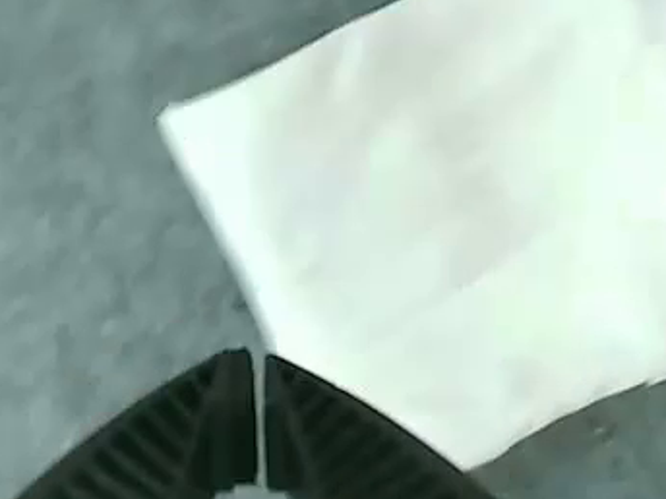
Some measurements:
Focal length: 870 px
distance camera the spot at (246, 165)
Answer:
30.5 cm
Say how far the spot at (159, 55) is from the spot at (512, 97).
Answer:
12.6 cm
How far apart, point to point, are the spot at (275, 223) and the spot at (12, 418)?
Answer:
11.3 cm
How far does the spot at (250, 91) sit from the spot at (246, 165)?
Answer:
2.6 cm
